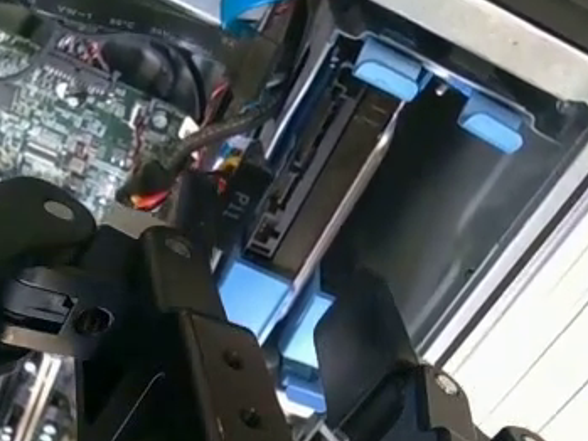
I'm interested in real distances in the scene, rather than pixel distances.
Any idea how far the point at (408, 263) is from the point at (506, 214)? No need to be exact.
The Euclidean distance from the point at (408, 263) to the point at (506, 214) measures 6 cm.
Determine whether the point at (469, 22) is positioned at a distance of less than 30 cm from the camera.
yes
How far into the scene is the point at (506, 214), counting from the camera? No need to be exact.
In camera coordinates, the point at (506, 214) has a depth of 20 cm.
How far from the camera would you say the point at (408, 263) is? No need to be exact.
Seen from the camera, the point at (408, 263) lies at a depth of 25 cm.
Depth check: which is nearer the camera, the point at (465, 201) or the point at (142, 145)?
Of the point at (465, 201) and the point at (142, 145), the one in front from the camera's view is the point at (465, 201).
